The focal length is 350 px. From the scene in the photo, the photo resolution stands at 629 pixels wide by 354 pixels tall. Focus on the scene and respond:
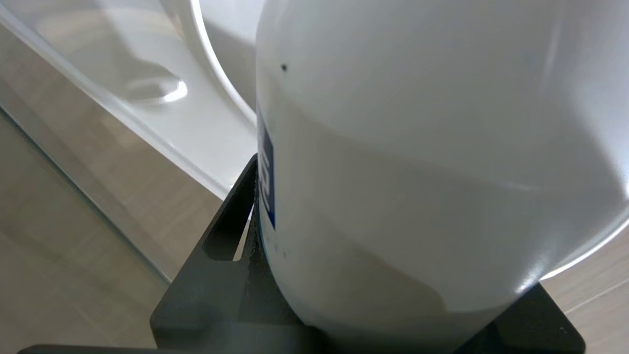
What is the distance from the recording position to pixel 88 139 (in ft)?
1.82

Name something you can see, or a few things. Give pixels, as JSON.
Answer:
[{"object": "bottle", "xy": [427, 148]}]

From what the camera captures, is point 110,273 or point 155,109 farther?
point 110,273

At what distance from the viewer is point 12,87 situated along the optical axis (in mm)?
535

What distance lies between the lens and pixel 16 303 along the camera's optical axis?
0.66 m

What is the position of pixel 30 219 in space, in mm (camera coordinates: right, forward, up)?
(-496, 600, -74)

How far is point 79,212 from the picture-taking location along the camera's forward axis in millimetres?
589

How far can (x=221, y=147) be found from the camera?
24.2cm

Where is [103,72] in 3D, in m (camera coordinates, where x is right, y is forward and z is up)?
(-0.137, 0.224, 0.068)

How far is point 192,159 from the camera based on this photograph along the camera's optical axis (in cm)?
24.8

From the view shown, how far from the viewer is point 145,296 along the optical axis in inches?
24.69

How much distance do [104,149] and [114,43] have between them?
406 mm

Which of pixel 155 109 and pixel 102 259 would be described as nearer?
pixel 155 109

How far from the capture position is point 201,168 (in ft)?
0.82

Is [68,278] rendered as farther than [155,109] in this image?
Yes

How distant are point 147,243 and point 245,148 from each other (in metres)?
0.46

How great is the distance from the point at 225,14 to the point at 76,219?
539mm
